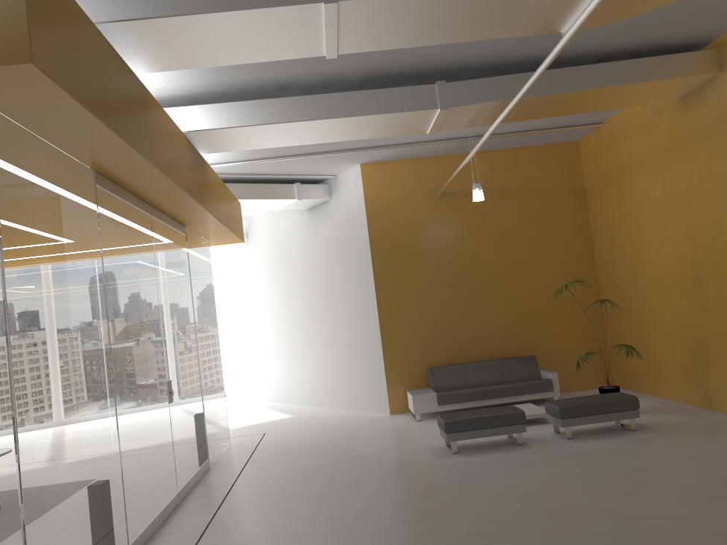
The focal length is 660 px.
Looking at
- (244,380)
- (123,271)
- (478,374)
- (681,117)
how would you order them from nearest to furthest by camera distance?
1. (123,271)
2. (681,117)
3. (478,374)
4. (244,380)

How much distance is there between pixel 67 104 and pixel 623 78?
6.09 meters

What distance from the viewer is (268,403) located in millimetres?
15496

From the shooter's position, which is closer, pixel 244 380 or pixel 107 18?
pixel 107 18

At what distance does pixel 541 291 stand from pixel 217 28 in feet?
27.3

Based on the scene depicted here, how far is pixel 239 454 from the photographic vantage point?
9.52 metres

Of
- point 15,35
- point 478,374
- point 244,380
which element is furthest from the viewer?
point 244,380

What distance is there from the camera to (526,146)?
12.0 metres

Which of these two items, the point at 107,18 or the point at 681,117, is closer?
the point at 107,18

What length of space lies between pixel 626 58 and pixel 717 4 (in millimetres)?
1348

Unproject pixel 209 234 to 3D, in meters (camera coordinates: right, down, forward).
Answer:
(-2.35, -0.58, 10.02)

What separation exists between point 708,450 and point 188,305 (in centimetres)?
633

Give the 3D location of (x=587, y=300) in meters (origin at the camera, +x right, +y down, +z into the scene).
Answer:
(4.03, 0.51, 11.81)

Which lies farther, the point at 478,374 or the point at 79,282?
the point at 478,374

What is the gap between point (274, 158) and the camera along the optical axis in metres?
10.6

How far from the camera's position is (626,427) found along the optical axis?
8159 millimetres

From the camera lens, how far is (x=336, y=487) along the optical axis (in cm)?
698

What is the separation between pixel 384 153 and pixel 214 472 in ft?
19.2

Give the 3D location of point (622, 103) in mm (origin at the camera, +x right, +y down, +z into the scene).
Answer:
(3303, -2152, 8368)

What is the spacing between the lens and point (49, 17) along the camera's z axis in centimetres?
371

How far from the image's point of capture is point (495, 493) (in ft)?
20.0

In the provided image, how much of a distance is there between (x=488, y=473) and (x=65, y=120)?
5145 millimetres

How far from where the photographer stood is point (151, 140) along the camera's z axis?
225 inches
